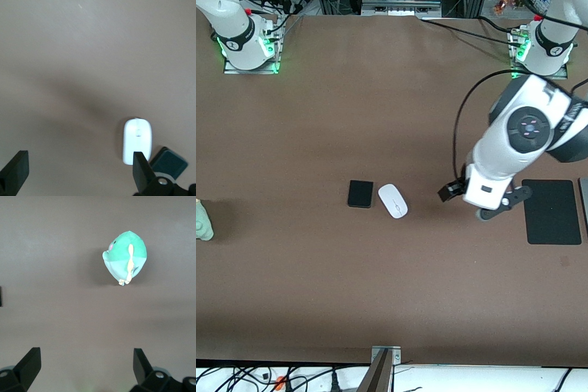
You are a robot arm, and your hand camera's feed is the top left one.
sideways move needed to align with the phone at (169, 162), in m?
Right: 0.187 m.
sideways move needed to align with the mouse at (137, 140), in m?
Right: 0.107 m.
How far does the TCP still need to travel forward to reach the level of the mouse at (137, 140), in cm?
20.8 cm.
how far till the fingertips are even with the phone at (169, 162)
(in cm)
23.0 cm.
